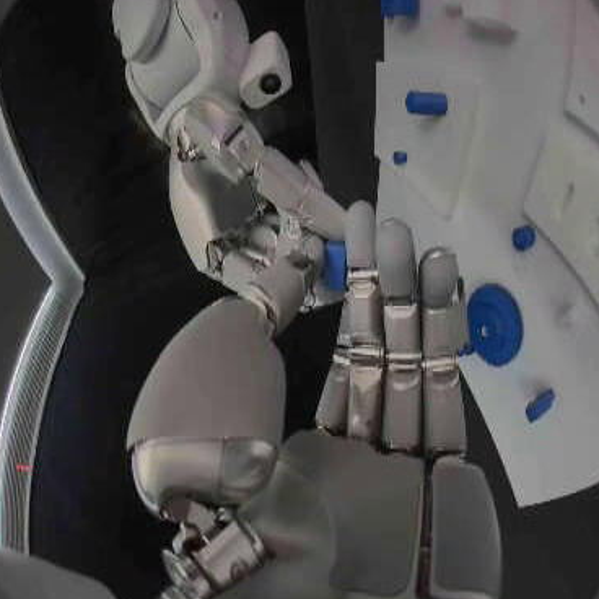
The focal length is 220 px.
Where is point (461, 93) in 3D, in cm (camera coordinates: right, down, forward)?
(12.4, -13.0, 11.6)

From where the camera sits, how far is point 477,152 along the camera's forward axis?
128 mm

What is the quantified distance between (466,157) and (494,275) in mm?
85

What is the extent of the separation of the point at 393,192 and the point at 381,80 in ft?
0.406

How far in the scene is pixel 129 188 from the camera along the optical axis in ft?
3.285

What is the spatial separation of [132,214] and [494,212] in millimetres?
1564

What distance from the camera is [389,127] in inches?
8.80

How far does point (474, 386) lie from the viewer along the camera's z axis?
194 mm

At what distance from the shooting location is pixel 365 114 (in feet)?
0.986

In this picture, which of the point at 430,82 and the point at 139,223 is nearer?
the point at 430,82

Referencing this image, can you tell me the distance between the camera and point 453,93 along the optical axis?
4.85 inches

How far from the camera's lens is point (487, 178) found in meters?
0.128

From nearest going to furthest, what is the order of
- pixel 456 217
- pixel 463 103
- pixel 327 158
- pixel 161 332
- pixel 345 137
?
1. pixel 463 103
2. pixel 456 217
3. pixel 345 137
4. pixel 327 158
5. pixel 161 332

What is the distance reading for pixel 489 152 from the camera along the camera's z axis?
117 mm

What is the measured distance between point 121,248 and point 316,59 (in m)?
1.428

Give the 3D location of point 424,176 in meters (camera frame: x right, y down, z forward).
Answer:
(0.128, -0.103, 0.196)

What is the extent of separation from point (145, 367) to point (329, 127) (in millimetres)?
895

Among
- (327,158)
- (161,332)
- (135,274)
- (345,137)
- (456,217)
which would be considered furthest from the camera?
(135,274)

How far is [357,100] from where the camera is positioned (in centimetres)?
30.9

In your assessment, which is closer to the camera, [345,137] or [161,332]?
[345,137]

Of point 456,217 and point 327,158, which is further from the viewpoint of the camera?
point 327,158

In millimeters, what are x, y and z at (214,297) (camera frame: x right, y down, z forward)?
(-343, -9, 858)

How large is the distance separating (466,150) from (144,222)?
1.518 metres
